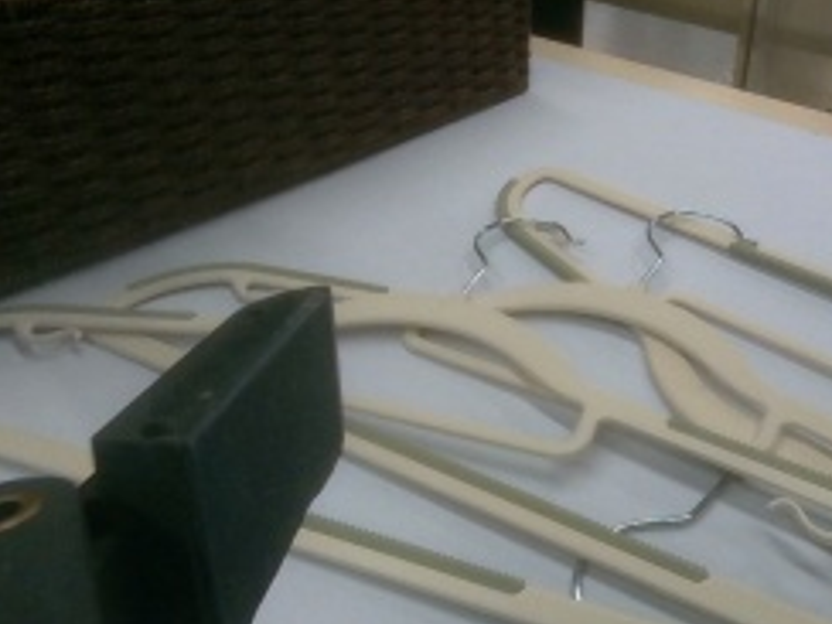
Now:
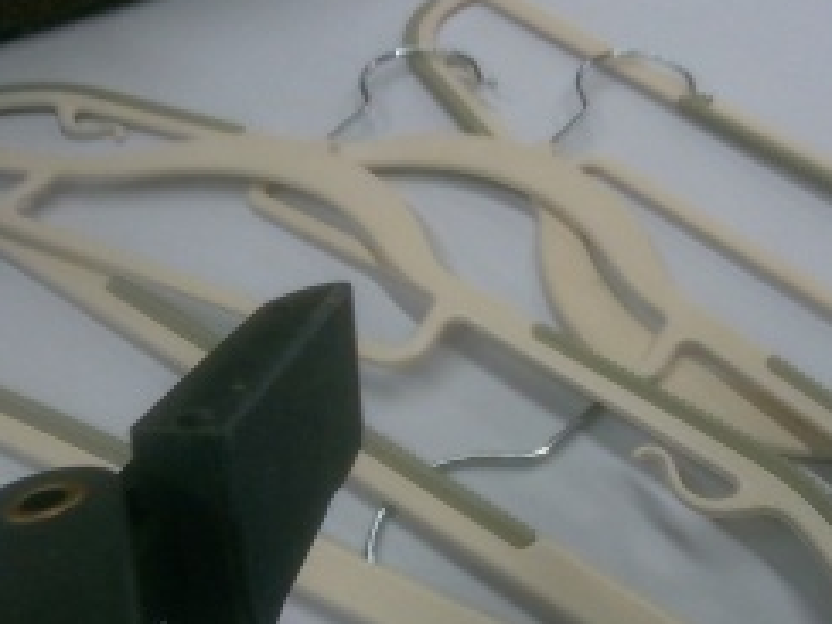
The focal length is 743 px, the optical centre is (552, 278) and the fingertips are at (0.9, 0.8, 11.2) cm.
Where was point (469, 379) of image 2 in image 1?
[619, 467]
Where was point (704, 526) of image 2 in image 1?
out of view
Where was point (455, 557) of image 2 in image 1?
[647, 594]
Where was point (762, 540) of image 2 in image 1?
out of view
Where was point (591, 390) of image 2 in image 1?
[723, 462]
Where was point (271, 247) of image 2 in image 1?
[432, 377]
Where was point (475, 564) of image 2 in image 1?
[665, 598]
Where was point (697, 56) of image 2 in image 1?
[733, 211]
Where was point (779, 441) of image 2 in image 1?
out of view
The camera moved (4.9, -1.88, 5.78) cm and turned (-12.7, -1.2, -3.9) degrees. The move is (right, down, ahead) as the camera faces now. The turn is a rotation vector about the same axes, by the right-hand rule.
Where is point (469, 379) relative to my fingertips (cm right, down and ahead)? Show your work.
In image 1: (619, 467)
Lens distortion: small
Corrected for the turn = (619, 467) rotated by (12.7, 1.2, 3.9) degrees = (625, 303)
Parallax in x = 625 - 469 = 156 px
Pixels from centre = 625 - 552 = 73 px
Depth = (focal length * move right - pixels from centre * move ahead) / parallax = (743 * 4.9 - 73 * 5.78) / 156 = (3640.7 - 421.94) / 156 = 3218.76 / 156 = 20.6 cm
Right of the camera = (x - centre x) * depth / focal length = (469 - 552) * 20.6 / 743 = -2.3 cm
Down from the camera = (y - centre y) * depth / focal length = (379 - 278) * 20.6 / 743 = 2.8 cm
Offset = (right, down, depth) - fingertips = (-2.3, 2.8, 20.6) - (0.9, 0.8, 11.2) = (-3.2, 2.0, 9.4) cm
Between the fingers? no
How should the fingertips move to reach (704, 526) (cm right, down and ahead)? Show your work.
In image 1: out of view, so can't triangulate
Estimated depth ~ 17.3 cm
Right of the camera = (x - centre x) * depth / focal length = (704 - 552) * 17.3 / 743 = 3.5 cm
Down from the camera = (y - centre y) * depth / focal length = (526 - 278) * 17.3 / 743 = 5.8 cm
Offset = (right, down, depth) - fingertips = (3.5, 5.8, 17.3) - (0.9, 0.8, 11.2) = (2.6, 5.0, 6.1) cm
Between the fingers? no
